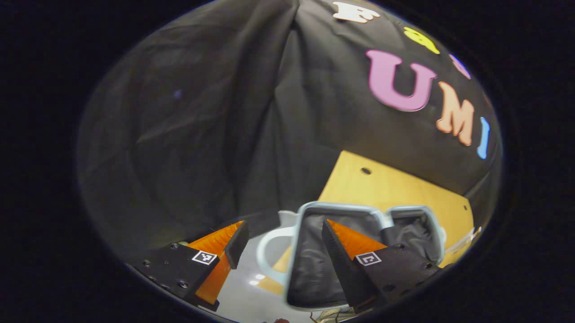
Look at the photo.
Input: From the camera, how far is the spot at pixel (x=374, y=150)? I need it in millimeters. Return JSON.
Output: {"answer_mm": 623}
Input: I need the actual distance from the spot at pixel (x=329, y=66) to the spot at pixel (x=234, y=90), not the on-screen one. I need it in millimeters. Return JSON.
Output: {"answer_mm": 438}
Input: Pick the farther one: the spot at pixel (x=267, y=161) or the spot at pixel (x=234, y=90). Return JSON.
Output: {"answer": "spot at pixel (x=267, y=161)"}
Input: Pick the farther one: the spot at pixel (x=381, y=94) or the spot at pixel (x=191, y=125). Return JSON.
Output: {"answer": "spot at pixel (x=381, y=94)"}
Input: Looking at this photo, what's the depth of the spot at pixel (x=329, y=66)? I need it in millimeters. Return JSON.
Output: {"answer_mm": 488}
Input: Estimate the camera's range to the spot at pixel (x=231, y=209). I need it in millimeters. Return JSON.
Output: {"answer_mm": 711}
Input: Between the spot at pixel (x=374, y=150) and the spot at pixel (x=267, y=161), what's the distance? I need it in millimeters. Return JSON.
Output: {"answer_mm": 576}
